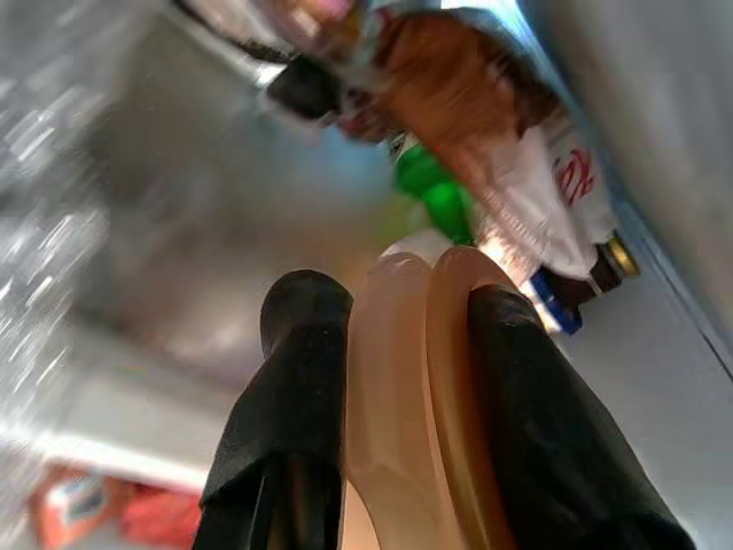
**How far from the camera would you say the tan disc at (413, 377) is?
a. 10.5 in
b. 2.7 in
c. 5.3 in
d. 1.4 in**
b.

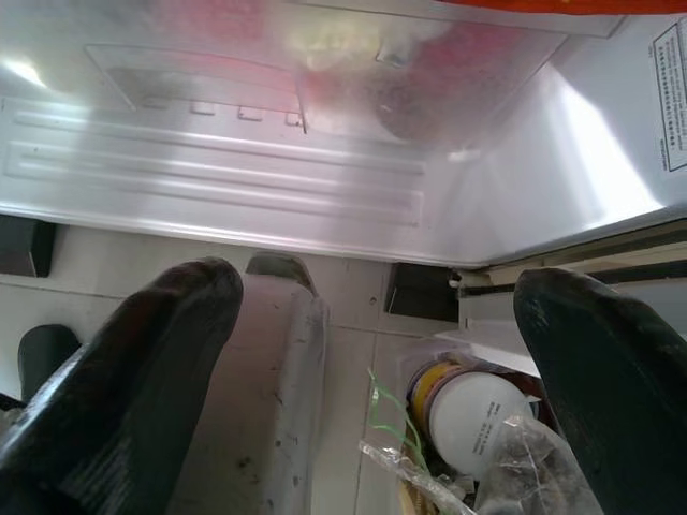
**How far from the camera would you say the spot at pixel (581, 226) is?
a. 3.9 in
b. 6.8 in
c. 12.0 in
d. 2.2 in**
c.

